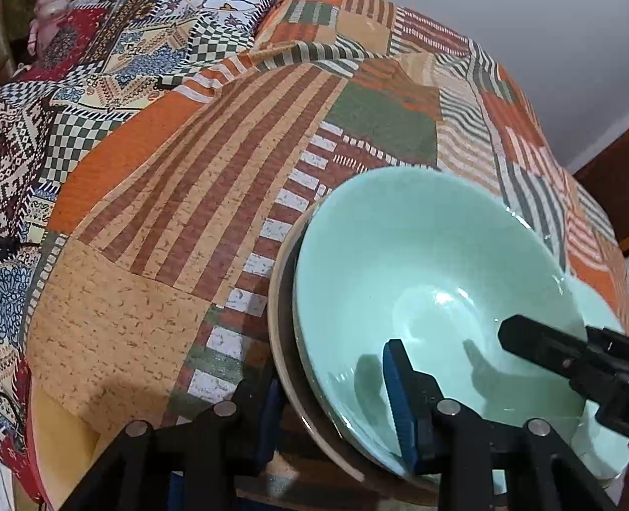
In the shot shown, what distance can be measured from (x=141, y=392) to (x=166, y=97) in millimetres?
269

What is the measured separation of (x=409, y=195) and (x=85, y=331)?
18.2 centimetres

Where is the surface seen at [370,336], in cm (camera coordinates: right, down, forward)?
(2.4, 3.5, 13.1)

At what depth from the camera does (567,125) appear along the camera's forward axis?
1433 millimetres

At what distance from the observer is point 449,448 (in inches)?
2.28

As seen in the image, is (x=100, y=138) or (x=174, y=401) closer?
(x=174, y=401)

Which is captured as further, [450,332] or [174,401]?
[450,332]

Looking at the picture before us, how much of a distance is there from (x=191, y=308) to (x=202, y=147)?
122mm

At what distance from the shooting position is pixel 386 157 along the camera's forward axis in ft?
0.805

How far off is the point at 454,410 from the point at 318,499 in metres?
0.090

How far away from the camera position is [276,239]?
17.8cm

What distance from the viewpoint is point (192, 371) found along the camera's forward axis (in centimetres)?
12.9

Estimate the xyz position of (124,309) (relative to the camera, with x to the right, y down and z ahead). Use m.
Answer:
(-0.101, 0.027, 0.139)

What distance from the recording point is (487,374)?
13.7 cm

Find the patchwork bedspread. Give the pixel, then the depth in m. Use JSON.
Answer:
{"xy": [178, 188], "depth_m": 0.184}

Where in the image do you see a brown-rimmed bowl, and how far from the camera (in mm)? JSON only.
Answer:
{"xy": [283, 348], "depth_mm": 93}

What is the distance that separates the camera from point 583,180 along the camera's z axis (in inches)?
62.44

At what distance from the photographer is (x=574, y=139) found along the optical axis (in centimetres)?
152.2

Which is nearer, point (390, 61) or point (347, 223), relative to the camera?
point (347, 223)
